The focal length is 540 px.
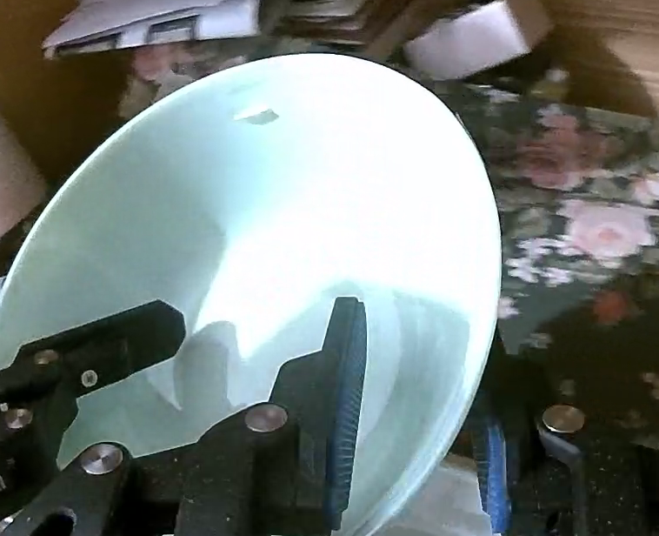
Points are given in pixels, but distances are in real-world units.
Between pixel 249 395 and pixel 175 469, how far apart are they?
0.251 feet

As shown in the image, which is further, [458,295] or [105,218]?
[105,218]

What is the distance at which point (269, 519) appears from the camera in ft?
0.24

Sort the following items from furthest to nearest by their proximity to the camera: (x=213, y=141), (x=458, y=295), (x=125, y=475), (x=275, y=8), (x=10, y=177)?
1. (x=10, y=177)
2. (x=275, y=8)
3. (x=213, y=141)
4. (x=458, y=295)
5. (x=125, y=475)

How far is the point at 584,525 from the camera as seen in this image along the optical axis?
5.7 centimetres

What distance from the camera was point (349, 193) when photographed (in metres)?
0.15

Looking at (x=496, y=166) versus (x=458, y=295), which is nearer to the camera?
(x=458, y=295)

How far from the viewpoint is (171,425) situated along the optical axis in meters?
0.16

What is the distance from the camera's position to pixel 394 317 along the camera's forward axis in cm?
14.3

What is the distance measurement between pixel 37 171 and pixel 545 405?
15.57 inches

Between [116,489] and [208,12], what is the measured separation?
26.4cm

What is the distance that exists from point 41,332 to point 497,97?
24.8cm

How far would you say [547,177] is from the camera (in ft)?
0.98

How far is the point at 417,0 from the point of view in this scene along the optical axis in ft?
1.01

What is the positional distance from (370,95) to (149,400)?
0.382 feet

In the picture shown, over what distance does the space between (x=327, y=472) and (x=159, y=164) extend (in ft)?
0.41

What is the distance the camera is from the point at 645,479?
66 mm

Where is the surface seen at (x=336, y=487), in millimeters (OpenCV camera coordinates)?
(0, 33, 76)

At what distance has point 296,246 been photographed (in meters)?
0.17

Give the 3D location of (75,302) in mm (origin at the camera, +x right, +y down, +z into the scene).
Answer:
(-83, 13, 161)

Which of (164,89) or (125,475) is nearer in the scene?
(125,475)

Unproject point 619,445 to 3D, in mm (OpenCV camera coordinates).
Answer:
(42, 28, 69)

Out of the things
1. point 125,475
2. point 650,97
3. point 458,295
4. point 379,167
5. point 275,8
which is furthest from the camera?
point 650,97
